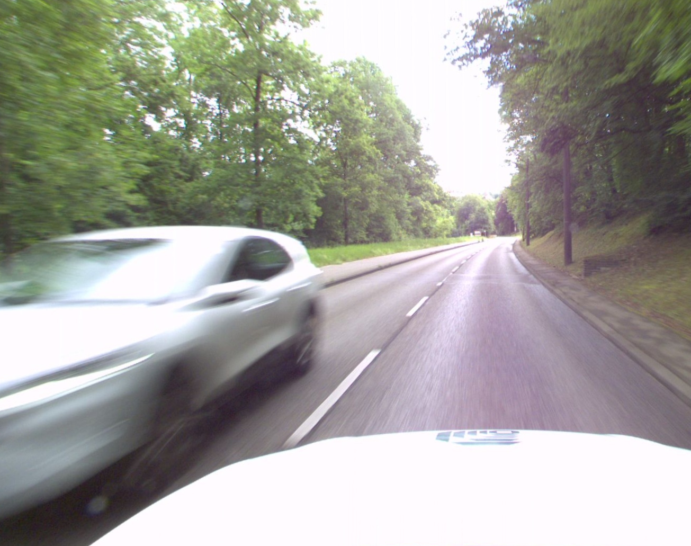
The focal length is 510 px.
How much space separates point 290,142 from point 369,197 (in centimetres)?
1190

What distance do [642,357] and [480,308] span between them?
16.9 ft

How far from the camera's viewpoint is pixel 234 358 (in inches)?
178

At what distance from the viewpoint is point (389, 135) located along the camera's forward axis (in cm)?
5654

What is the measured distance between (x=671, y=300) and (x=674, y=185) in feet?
25.0

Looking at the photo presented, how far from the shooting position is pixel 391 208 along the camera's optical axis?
71.0 m

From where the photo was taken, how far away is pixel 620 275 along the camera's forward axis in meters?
12.7

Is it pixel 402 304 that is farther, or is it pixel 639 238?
pixel 639 238

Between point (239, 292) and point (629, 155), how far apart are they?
15.2 m

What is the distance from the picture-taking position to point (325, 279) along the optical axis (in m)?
6.71

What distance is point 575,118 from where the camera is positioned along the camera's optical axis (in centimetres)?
1336

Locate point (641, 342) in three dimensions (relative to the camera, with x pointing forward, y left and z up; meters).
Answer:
(6.15, -3.86, -0.94)

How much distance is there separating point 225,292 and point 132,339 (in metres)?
1.01

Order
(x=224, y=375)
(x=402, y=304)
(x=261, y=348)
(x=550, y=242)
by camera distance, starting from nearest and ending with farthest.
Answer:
(x=224, y=375)
(x=261, y=348)
(x=402, y=304)
(x=550, y=242)

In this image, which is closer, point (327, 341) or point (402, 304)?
point (327, 341)

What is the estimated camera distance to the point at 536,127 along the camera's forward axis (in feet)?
45.0

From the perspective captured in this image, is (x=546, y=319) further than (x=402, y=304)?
No

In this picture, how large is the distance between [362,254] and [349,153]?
14.3 meters

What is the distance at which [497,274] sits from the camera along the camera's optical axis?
1953cm

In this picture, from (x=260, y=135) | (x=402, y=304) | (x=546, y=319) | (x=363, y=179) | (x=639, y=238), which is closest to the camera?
(x=546, y=319)

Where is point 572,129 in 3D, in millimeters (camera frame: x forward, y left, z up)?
(13263, -6359, 3992)

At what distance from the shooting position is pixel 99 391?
150 inches

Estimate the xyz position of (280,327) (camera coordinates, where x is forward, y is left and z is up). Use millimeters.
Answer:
(5412, 581, -516)
